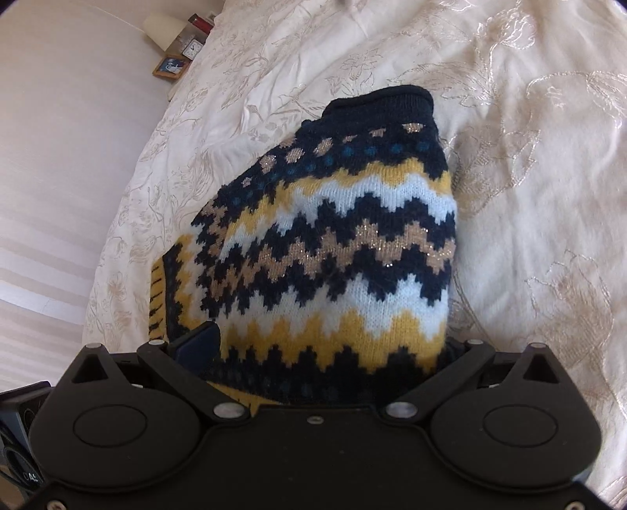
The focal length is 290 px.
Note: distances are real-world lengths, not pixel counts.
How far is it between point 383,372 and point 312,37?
0.310 meters

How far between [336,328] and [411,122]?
94 mm

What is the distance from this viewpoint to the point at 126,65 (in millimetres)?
1100

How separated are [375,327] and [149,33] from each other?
1.837 meters

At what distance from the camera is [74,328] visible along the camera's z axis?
90.2cm

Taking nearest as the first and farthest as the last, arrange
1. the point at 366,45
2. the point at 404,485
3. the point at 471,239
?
the point at 404,485
the point at 471,239
the point at 366,45

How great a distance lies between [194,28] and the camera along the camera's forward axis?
1101 mm

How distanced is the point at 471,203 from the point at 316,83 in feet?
0.509

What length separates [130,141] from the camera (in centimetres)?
117.0

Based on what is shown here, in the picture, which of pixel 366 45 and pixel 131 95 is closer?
pixel 366 45

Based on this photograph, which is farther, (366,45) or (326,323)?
(366,45)

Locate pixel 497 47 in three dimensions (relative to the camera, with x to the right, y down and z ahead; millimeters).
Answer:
(108, -127, 116)

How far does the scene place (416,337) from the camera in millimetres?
90

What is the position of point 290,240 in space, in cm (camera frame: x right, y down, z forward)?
(-1.2, -0.8, 12.9)

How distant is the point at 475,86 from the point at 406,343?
141 millimetres

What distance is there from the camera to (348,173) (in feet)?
0.392

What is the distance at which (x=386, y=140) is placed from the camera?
0.116m

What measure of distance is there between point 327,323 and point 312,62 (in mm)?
236

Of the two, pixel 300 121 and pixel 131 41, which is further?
pixel 131 41

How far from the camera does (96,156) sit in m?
1.025

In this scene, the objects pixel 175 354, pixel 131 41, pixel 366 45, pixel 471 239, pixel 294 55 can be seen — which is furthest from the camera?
pixel 131 41

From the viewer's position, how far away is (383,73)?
0.166 metres

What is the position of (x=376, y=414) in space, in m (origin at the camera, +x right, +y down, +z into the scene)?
(0.013, 0.034, 0.056)
